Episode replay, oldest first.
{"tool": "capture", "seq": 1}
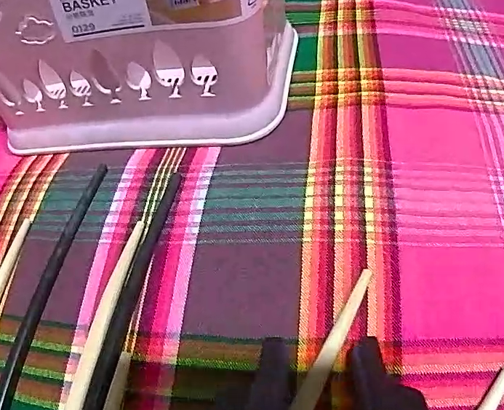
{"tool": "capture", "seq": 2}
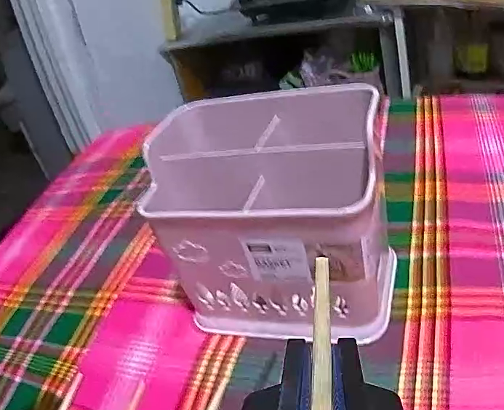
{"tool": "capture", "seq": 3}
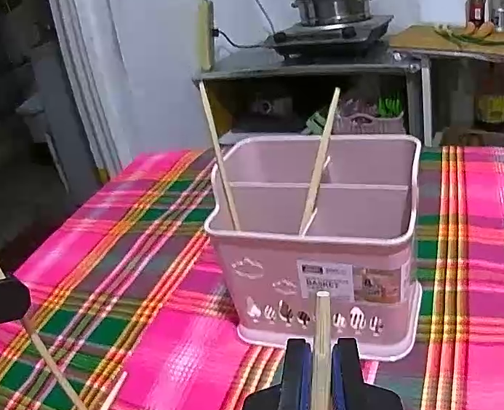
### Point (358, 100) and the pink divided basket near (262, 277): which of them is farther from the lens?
point (358, 100)

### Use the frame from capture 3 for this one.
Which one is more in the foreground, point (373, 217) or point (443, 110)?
point (373, 217)

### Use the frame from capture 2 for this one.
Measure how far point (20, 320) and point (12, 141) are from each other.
2.815m

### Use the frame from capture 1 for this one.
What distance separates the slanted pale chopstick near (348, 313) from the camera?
0.129m

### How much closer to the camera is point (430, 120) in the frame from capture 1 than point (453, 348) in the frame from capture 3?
0.127m

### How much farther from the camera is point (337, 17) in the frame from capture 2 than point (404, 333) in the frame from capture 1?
0.979m

